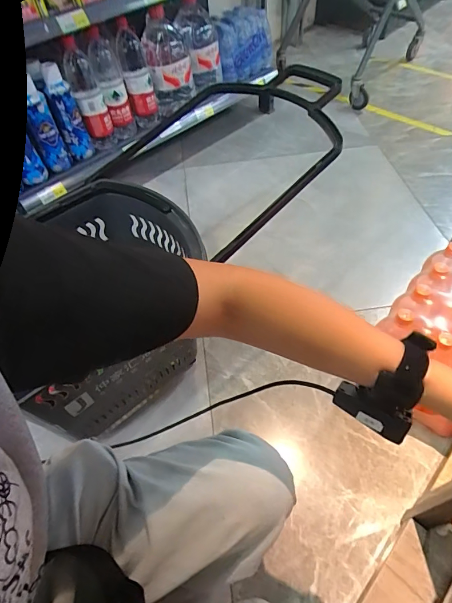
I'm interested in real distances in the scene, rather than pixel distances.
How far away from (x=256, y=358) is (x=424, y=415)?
0.40 metres

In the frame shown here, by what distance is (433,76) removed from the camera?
213.5cm

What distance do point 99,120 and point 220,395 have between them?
99.9 centimetres

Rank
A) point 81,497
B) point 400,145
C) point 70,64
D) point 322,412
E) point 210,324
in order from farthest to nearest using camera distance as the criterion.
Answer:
1. point 400,145
2. point 70,64
3. point 322,412
4. point 81,497
5. point 210,324

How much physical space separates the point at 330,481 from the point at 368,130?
161.1cm

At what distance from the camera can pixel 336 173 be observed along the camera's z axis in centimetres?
148.6

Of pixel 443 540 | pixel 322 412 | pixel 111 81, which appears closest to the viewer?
pixel 443 540

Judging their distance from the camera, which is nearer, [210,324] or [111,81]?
[210,324]

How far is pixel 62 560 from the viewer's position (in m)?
0.39

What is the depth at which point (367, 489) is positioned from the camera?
0.77 metres

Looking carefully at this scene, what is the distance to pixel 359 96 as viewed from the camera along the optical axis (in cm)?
180.6

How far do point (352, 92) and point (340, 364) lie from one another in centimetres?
192.6

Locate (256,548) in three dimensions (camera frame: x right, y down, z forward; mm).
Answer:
(34, 279, 423)

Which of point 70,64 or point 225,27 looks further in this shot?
point 225,27

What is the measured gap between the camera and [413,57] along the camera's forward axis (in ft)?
6.93

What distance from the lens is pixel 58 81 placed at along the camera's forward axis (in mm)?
1121

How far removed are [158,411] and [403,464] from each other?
554 mm

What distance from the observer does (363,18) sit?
7.335ft

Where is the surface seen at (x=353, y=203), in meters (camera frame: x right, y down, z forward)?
(0.477, -0.366, 1.402)

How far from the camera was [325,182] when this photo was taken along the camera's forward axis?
1.46 m

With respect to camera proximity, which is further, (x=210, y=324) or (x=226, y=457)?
(x=226, y=457)

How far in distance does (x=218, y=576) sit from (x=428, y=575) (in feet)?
1.39

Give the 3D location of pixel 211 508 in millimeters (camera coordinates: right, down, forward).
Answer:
(-15, 219, 396)
